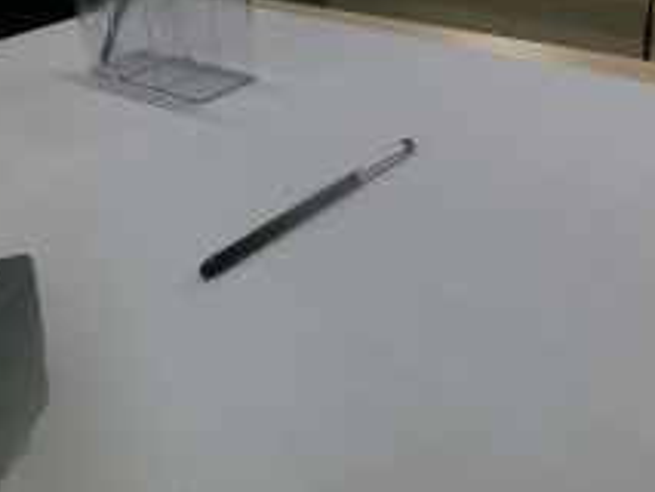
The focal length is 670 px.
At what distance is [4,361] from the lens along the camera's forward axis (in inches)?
3.02

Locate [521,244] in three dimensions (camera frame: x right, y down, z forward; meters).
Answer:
(0.084, -0.001, 0.294)

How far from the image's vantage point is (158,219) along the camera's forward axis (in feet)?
1.06

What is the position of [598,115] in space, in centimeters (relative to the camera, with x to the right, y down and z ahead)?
(16.1, -7.8, 40.1)

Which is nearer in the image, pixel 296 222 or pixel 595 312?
pixel 595 312

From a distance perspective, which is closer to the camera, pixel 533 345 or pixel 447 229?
pixel 533 345

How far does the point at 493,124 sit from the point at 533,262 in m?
0.14

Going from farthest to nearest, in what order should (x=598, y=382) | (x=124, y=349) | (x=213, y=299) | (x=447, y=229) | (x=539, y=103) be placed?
(x=539, y=103) → (x=447, y=229) → (x=213, y=299) → (x=124, y=349) → (x=598, y=382)

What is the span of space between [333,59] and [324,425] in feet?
1.14

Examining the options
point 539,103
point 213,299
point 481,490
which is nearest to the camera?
point 481,490

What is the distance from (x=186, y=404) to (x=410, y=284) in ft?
0.33

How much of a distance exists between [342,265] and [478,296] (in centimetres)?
5.8

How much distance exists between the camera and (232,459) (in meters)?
0.21

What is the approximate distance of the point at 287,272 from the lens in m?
0.28

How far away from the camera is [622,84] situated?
438 mm

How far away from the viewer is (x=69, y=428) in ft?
0.72

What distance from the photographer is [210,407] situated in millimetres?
224

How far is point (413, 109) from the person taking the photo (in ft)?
1.38

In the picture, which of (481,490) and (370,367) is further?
(370,367)

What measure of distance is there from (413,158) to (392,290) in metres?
0.12

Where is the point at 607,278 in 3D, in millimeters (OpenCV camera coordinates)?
(112, 13, 272)

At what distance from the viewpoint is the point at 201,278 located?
283 millimetres

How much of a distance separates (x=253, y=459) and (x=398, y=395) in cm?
5.3
